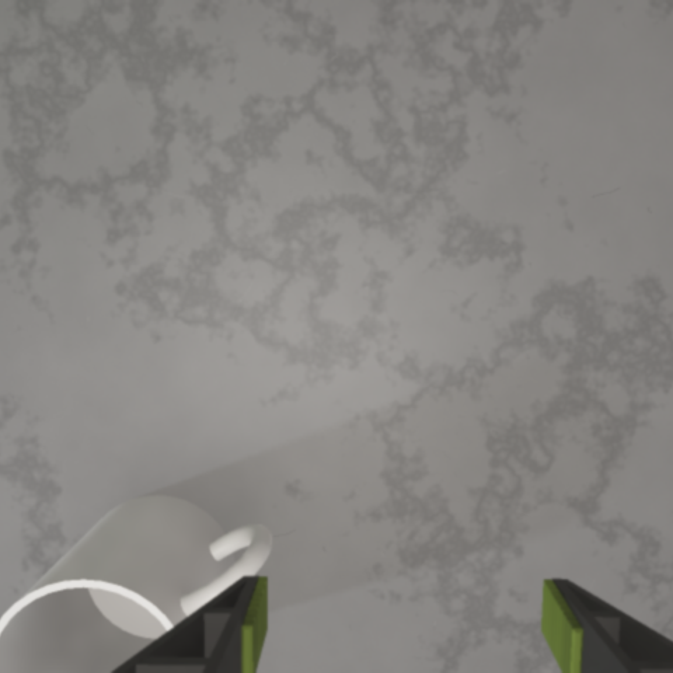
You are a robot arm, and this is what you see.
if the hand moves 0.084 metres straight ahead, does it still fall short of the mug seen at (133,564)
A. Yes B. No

A

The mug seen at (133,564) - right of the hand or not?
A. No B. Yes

A

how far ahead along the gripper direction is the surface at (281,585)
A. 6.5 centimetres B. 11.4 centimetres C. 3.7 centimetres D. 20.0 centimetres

D

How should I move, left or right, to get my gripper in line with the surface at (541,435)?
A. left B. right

B

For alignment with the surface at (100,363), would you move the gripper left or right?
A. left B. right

A

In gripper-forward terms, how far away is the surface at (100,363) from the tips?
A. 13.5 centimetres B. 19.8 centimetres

B

